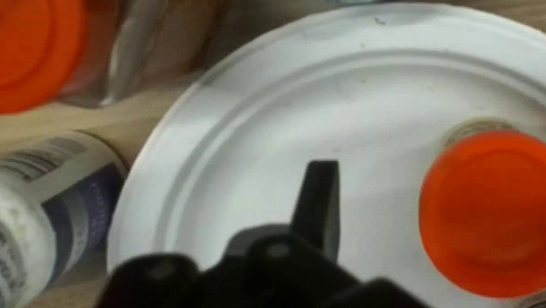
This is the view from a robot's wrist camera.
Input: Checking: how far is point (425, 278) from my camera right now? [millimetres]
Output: I'd estimate 258 millimetres.
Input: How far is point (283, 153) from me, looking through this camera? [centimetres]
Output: About 25.3 centimetres.
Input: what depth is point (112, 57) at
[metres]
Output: The depth is 0.166 metres.
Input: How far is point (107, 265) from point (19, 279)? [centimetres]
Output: 5.3 centimetres
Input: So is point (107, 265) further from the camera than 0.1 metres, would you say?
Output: Yes
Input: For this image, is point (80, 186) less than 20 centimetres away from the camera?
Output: No
